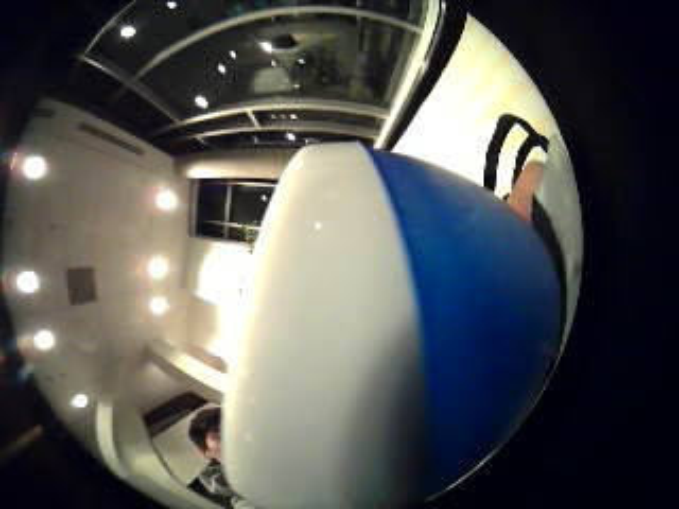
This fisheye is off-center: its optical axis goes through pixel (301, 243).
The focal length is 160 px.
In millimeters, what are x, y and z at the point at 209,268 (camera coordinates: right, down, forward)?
(-2025, 555, 3295)

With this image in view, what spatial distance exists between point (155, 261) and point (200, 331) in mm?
2097

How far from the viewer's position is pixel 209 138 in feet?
8.141

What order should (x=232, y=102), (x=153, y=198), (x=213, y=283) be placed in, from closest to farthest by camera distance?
(x=232, y=102), (x=153, y=198), (x=213, y=283)

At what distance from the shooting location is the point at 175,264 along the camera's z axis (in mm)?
3051

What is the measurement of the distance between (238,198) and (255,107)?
2.281 metres

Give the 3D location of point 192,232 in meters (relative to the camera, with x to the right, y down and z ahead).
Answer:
(-2.565, -0.258, 3.414)

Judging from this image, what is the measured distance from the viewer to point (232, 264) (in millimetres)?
3263

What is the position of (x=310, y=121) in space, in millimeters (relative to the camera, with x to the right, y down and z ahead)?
(137, -1746, 2018)

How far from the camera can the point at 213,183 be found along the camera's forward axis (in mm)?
3499

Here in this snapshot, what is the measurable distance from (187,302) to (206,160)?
10.909 feet

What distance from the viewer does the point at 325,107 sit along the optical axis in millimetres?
1529

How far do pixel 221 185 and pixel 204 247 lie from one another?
1.513m

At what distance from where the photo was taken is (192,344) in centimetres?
339.2

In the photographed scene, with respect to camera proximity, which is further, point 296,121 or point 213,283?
point 213,283

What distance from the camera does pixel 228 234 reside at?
11.851ft

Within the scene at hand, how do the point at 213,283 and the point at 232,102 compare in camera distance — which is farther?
the point at 213,283

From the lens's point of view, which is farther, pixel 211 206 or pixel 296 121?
pixel 211 206

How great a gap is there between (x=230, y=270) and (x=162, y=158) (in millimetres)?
2647

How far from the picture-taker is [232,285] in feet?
10.622

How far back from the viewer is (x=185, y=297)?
3.418 m

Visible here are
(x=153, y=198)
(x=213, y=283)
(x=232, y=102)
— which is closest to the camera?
(x=232, y=102)

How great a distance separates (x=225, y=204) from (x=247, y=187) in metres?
0.637
